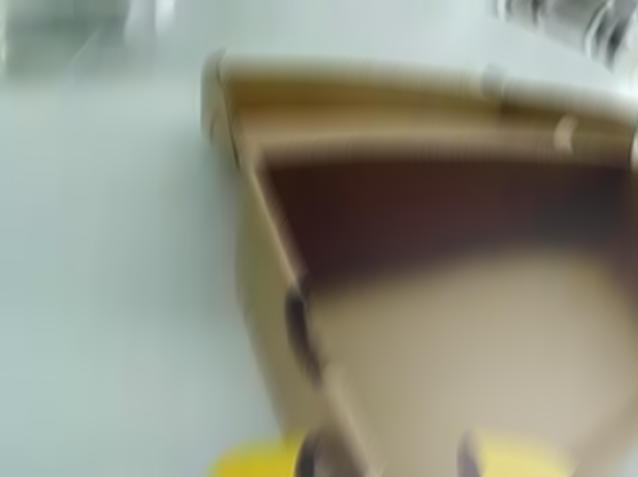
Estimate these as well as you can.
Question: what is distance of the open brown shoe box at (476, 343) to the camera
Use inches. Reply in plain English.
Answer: It's 8.6 in away.

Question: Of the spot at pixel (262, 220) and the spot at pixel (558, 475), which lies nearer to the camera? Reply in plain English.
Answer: the spot at pixel (558, 475)

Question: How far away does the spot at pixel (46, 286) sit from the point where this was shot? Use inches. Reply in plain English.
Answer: I'd estimate 7.9 in.

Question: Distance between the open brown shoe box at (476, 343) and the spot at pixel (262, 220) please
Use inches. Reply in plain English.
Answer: Looks like 5.8 in.

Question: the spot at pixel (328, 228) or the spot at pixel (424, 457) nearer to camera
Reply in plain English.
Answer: Going with the spot at pixel (424, 457).

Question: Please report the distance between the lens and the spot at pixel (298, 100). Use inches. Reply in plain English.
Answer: 12.1 in.

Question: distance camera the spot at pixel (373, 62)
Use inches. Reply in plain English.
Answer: 17.7 in.

